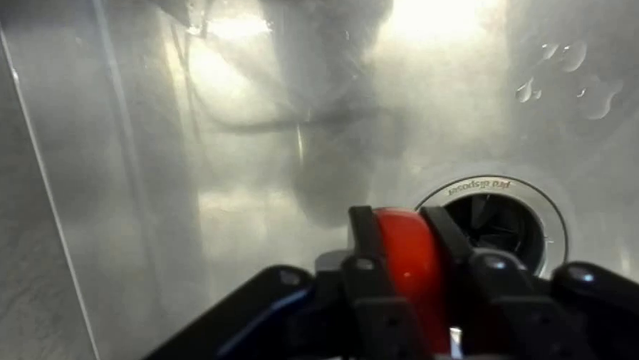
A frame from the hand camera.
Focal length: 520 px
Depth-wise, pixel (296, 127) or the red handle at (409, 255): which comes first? the red handle at (409, 255)
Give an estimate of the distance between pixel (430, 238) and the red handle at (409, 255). 1.2 centimetres
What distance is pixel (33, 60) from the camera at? 31.3 centimetres
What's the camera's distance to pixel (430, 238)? 15.6 centimetres
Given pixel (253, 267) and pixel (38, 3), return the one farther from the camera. pixel (253, 267)
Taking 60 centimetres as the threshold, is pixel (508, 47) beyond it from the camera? no
